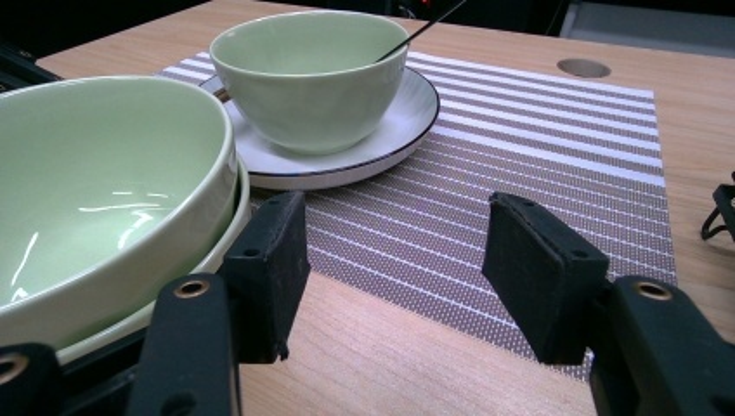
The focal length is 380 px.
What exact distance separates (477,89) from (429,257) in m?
0.208

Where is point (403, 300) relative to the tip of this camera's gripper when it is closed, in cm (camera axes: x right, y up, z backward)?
(0.8, -3.6, -6.3)

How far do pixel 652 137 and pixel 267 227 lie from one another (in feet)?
1.007

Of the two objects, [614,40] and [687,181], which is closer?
[687,181]

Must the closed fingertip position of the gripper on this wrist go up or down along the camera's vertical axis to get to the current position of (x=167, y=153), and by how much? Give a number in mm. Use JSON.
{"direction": "up", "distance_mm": 32}

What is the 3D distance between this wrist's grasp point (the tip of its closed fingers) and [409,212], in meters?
0.109

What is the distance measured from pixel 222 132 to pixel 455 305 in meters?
0.123

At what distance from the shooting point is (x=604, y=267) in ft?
0.225

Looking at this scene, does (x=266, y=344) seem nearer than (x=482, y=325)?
Yes

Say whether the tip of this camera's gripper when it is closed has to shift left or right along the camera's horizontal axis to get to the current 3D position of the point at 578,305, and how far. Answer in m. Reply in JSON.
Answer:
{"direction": "right", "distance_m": 0.031}

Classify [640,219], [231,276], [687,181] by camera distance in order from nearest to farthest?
[231,276], [640,219], [687,181]

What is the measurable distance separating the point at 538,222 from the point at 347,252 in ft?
0.417

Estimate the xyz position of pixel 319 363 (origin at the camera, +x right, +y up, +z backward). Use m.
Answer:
(-0.019, -0.064, -0.154)

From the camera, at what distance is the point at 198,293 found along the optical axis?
0.064 meters

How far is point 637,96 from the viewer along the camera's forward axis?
32.5 cm

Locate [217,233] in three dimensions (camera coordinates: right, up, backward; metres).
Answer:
(-0.046, -0.008, -0.115)

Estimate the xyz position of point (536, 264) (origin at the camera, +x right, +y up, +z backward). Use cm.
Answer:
(3.5, -1.2, -7.8)

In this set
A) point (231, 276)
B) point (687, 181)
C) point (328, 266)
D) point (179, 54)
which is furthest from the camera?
point (179, 54)

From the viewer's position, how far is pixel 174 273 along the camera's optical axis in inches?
4.03

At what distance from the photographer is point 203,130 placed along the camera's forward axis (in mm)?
153

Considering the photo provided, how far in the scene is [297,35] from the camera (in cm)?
27.9

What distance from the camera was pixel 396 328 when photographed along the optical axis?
0.165 metres

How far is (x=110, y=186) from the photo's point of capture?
17.4 centimetres

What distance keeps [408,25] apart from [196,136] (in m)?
0.406

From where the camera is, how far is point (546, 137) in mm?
277

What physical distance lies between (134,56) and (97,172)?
325 millimetres

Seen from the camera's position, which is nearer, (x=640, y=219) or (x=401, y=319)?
(x=401, y=319)
